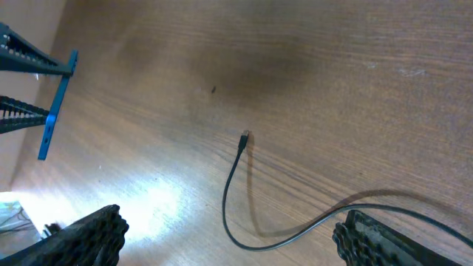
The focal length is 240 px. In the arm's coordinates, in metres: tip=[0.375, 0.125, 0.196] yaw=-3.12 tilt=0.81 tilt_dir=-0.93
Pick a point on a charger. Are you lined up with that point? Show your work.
Charger: pixel (224, 209)
Where the gripper would land if lowered vertically: (330, 196)
Error right in the image ≈ -0.142 m
Error up in the image ≈ -0.023 m
Image right, in the arm's axes = (cos(yaw), sin(yaw)) = (cos(-3.12), sin(-3.12)) = (-1.000, -0.022)
Image up, in the arm's axes = (-sin(yaw), cos(yaw)) = (0.022, -1.000)
Move = error right × image right + error up × image up = -0.142 × (-1.000, -0.022) + (-0.023) × (0.022, -1.000) = (0.141, 0.026) m
New position = tip + move = (0.375, 0.125) + (0.141, 0.026) = (0.516, 0.151) m
Distance to move = √(0.141² + 0.026²) = 0.143 m
Lined up (within 0.02 m)? 0.143 ≥ 0.02, so no
